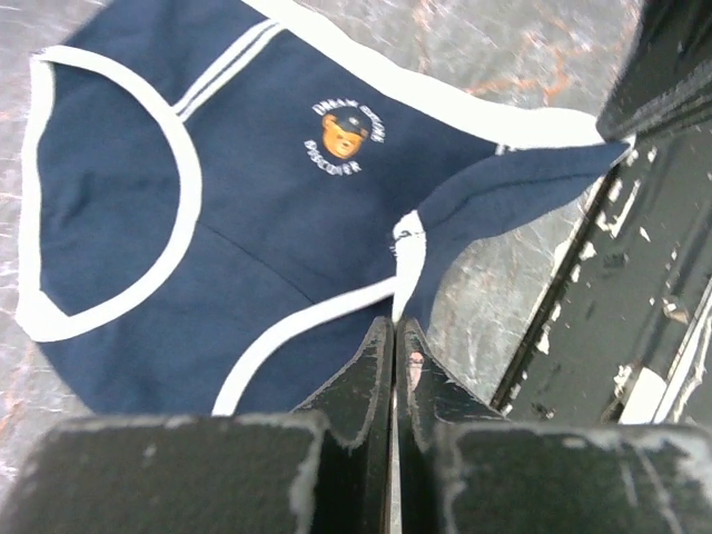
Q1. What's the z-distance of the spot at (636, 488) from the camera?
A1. It's roughly 29 millimetres from the lens.

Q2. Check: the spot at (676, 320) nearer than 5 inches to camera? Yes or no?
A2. No.

